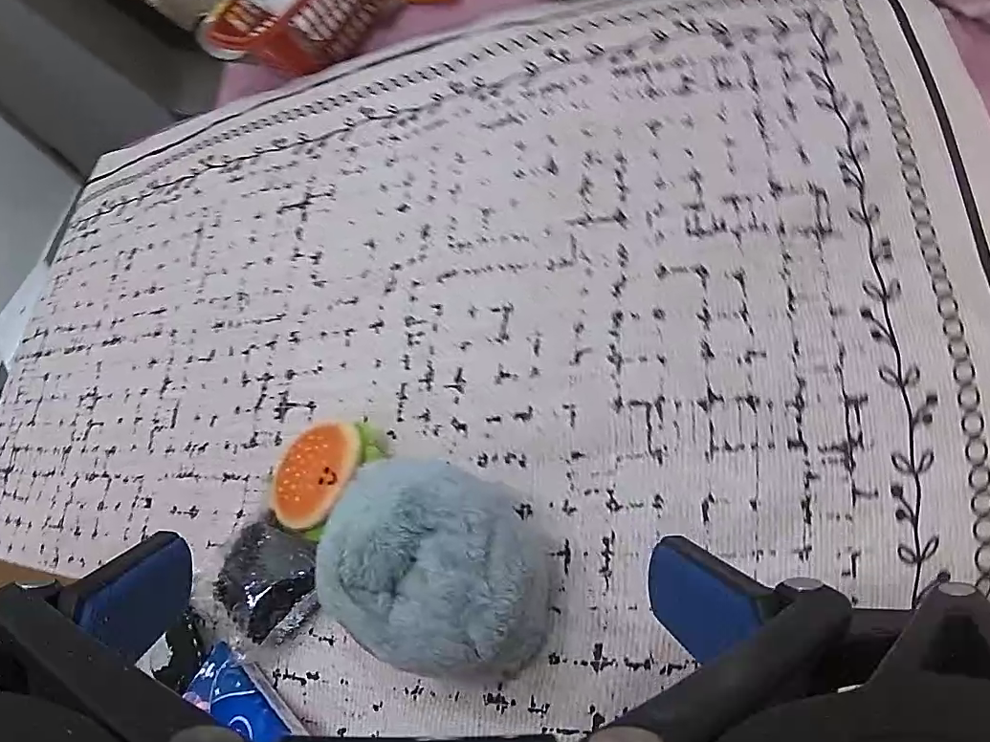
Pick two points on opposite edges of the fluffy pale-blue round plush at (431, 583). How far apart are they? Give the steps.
Actual size ≈ 7.5 cm
Edges: (425, 674), (441, 461)
Size in pixels = √((441 - 425)² + (674 - 461)²) = 214 px
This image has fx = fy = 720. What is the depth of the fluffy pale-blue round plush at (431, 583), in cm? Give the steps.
Depth = focal length × actual size / size in pixels = 720 × 7.5 / 214 = 25.2 cm
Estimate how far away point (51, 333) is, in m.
0.554
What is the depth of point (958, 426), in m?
0.214
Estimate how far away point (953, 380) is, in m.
0.223
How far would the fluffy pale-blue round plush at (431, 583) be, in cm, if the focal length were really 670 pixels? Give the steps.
Depth = focal length × actual size / size in pixels = 670 × 7.5 / 214 = 23.5 cm
